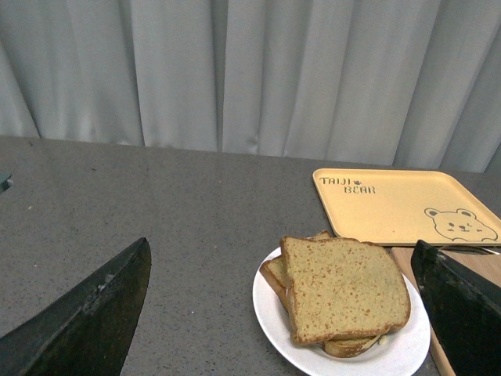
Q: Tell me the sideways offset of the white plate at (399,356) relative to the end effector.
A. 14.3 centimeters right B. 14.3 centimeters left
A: A
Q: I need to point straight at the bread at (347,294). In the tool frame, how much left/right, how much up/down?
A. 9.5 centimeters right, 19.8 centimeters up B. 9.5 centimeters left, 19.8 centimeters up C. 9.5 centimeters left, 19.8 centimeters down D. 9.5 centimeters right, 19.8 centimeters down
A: D
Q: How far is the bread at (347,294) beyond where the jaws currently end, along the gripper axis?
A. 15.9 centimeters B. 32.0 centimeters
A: A
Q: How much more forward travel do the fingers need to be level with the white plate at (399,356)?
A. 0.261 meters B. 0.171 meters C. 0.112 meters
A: C
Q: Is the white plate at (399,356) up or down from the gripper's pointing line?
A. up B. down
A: B
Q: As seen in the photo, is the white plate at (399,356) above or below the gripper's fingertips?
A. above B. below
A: B
